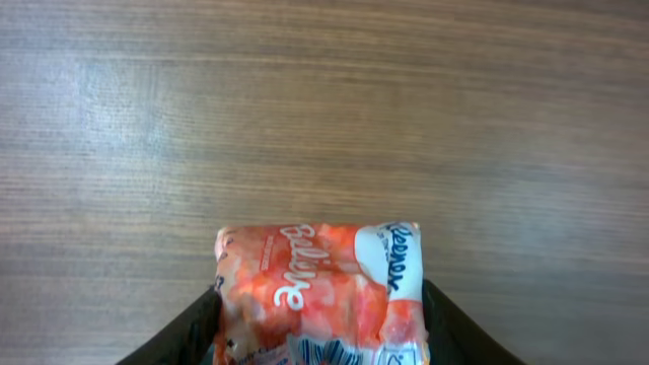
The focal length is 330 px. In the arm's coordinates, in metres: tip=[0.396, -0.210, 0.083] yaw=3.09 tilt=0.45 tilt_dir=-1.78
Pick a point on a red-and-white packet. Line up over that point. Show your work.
Red-and-white packet: at (318, 282)
Where the gripper would land: (322, 299)
Gap right in the image ≈ -0.002 m
Gap up in the image ≈ 0.011 m
Image right, in the arm's axes = (cos(yaw), sin(yaw)) = (cos(3.09), sin(3.09)) = (-0.999, 0.052)
Image up, in the arm's axes = (-sin(yaw), cos(yaw)) = (-0.052, -0.999)
Move = gap right × image right + gap up × image up = -0.002 × (-0.999, 0.052) + 0.011 × (-0.052, -0.999) = (0.001, -0.011) m
Target = tip + move = (0.396, -0.210) + (0.001, -0.011) = (0.397, -0.221) m
Distance to move = √(0.001² + (-0.011)²) = 0.011 m
Lined up already (within 0.02 m)? 0.011 < 0.02, so yes
